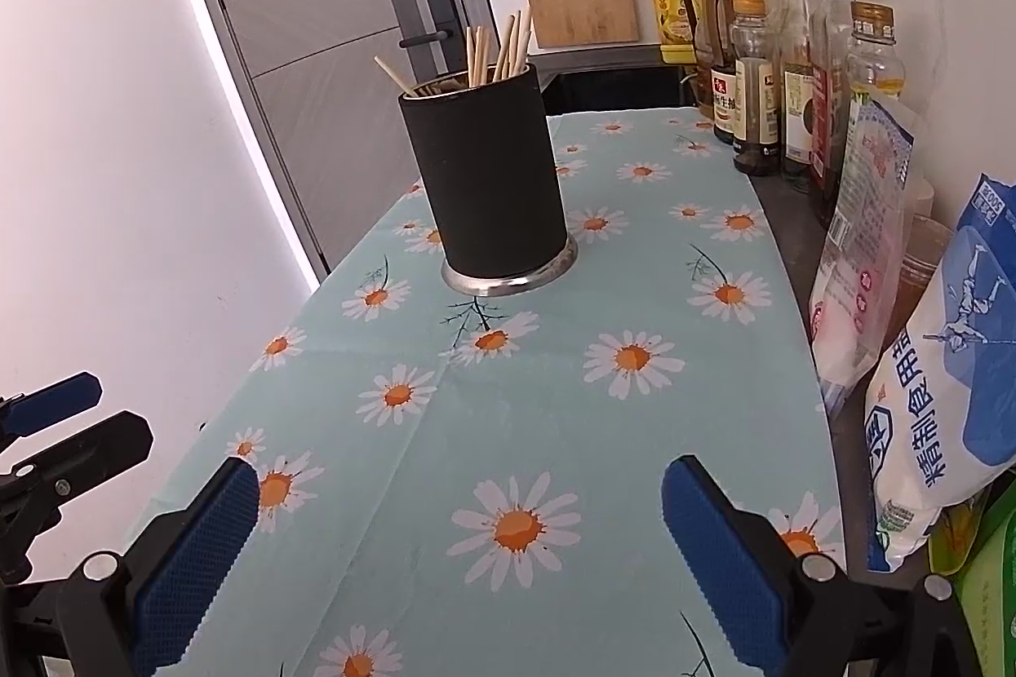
Is the black utensil cup more than 4 cm wide, edge to edge?
1) No
2) Yes
2
What's the camera depth reading for the black utensil cup?
1) 68.3 cm
2) 33.3 cm
2
